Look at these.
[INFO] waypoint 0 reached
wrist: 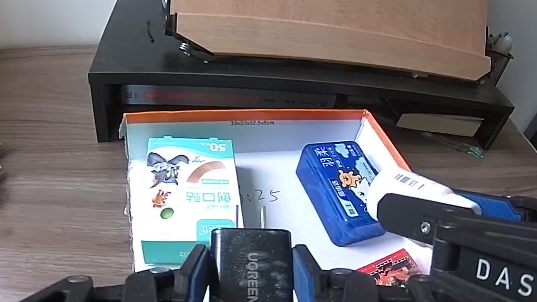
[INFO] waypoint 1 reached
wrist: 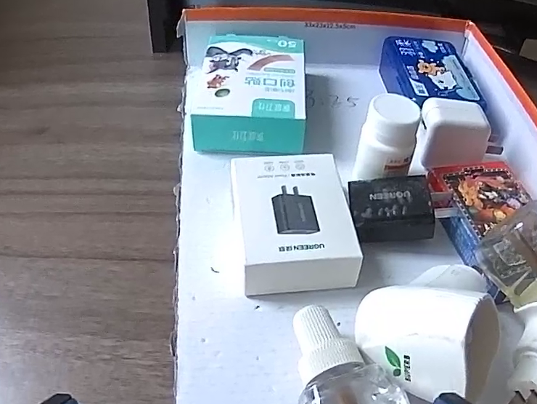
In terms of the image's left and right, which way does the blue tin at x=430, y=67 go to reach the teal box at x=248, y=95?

left

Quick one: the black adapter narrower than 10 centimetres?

yes

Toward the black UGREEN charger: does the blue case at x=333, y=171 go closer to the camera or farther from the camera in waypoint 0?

closer

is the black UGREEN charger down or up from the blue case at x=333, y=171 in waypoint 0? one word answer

down

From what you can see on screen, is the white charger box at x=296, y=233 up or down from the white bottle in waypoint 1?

down

